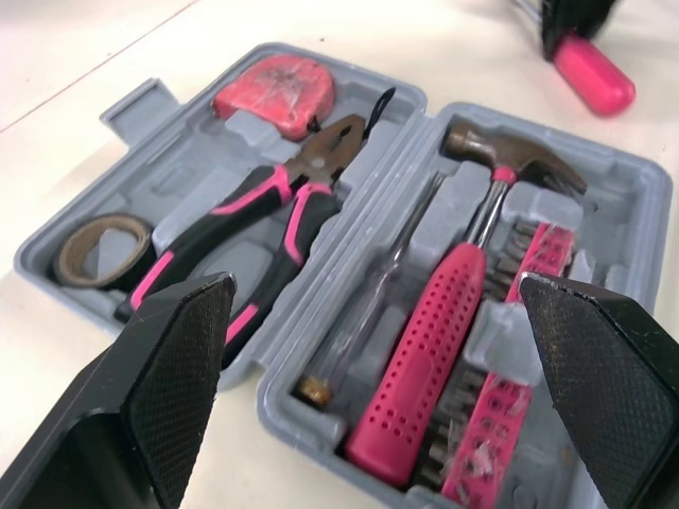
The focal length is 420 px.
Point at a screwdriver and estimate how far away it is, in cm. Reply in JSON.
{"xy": [602, 85], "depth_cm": 25.1}
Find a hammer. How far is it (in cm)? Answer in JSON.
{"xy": [385, 440], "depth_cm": 14.0}
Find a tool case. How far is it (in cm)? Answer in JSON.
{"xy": [189, 158], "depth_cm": 22.7}
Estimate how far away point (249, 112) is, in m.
0.236
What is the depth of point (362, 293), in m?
0.176
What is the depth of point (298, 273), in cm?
18.2
